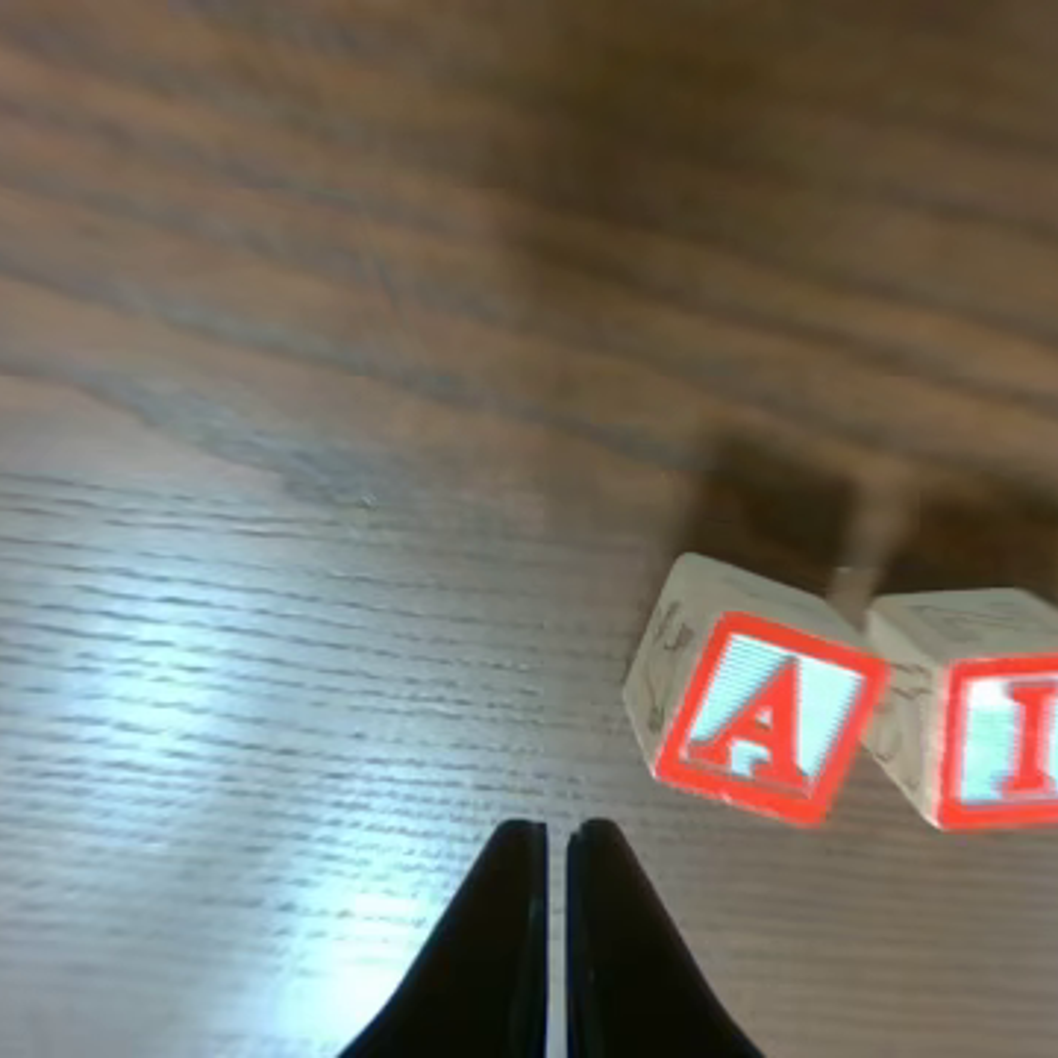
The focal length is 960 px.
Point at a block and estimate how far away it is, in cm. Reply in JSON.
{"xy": [756, 680], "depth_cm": 14.2}
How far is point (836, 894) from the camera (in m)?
0.189
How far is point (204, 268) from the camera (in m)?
0.149
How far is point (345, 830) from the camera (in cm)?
17.6
